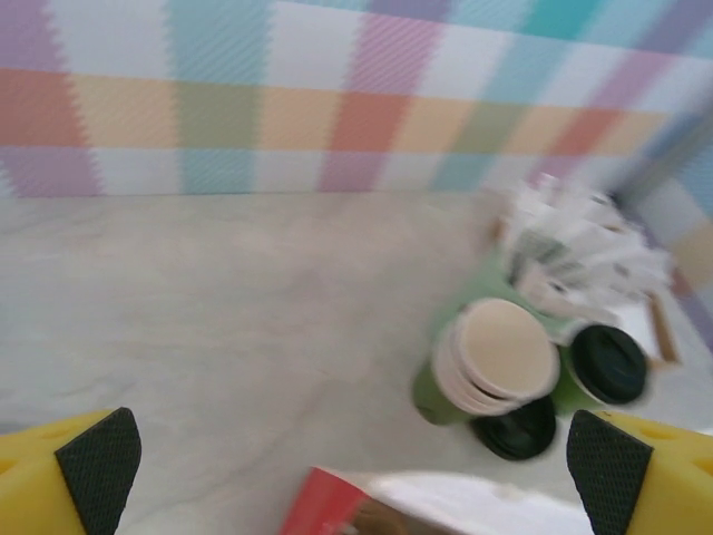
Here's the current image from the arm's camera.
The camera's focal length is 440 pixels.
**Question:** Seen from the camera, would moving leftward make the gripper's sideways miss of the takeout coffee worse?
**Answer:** yes

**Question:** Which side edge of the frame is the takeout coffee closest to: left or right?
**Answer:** right

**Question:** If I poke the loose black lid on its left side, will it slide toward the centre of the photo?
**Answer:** no

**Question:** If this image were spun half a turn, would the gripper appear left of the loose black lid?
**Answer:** no

